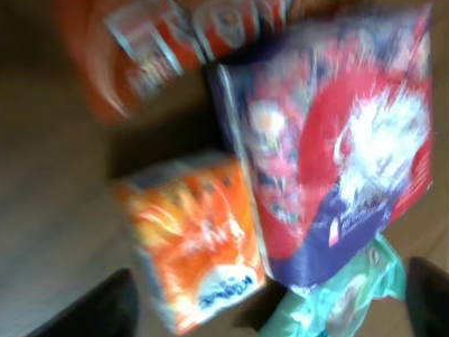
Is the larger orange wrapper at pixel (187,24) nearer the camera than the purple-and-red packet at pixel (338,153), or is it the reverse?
Of the purple-and-red packet at pixel (338,153) and the larger orange wrapper at pixel (187,24), the one nearer the lens is the larger orange wrapper.

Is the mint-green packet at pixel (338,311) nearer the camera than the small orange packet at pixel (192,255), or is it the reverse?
Of the small orange packet at pixel (192,255) and the mint-green packet at pixel (338,311), the one nearer the lens is the small orange packet.

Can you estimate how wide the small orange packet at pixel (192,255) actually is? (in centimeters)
The physical width of the small orange packet at pixel (192,255) comes out to 5.3 cm.

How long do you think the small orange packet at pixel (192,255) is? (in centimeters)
Physically, the small orange packet at pixel (192,255) is about 7.6 cm in length.

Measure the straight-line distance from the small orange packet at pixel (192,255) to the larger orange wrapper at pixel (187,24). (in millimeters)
The straight-line distance between the small orange packet at pixel (192,255) and the larger orange wrapper at pixel (187,24) is 93 mm.

